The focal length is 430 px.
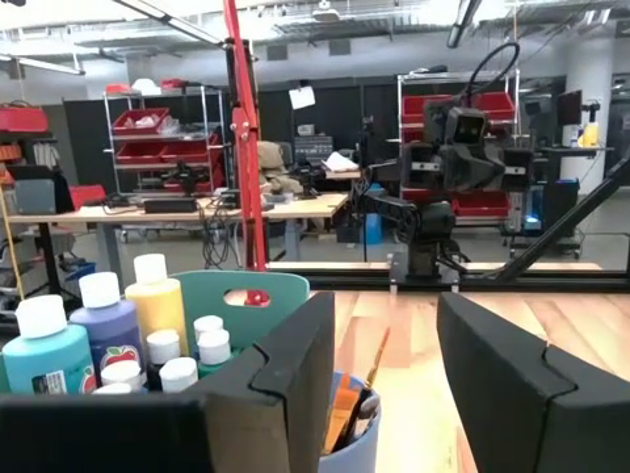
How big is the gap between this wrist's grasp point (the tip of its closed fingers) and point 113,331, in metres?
0.310

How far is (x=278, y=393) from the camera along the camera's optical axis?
0.061 metres

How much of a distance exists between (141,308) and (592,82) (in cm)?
524.8

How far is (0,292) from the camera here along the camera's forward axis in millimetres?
2678

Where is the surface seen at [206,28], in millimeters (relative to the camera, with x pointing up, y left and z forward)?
(2354, 1213, 4922)

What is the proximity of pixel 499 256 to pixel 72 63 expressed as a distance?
5.312m

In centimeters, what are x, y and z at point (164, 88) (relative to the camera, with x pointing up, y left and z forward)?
(165.8, 167.4, 492.2)

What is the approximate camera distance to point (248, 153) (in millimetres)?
558

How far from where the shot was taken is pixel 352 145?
15.939 feet

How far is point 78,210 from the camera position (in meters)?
2.468

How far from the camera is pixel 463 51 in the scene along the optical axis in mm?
4751

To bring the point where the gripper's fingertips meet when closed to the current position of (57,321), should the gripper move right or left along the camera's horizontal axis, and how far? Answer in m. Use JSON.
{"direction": "left", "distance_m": 0.202}

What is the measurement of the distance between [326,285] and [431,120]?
35.0cm

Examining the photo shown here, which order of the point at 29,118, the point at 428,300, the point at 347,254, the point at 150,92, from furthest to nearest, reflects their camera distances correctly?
1. the point at 150,92
2. the point at 347,254
3. the point at 29,118
4. the point at 428,300

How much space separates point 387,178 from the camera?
814 millimetres

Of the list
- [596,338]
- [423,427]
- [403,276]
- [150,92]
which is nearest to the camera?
[423,427]

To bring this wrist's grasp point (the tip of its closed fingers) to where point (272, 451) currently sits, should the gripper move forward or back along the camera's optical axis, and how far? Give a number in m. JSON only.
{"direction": "back", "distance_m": 0.053}

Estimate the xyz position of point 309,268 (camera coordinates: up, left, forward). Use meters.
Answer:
(-0.066, 0.010, 0.870)

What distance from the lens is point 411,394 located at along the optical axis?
446 millimetres

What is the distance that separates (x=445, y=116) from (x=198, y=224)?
2095mm

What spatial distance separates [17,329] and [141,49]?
3779 millimetres

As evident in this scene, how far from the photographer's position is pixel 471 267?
856mm

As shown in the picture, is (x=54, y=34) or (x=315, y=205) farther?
(x=54, y=34)

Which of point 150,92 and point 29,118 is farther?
point 150,92

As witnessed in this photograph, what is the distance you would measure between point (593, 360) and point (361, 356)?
281 millimetres

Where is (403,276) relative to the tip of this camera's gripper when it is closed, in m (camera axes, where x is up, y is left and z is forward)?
(-0.053, -0.144, 0.659)

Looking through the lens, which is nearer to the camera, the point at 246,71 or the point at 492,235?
the point at 246,71
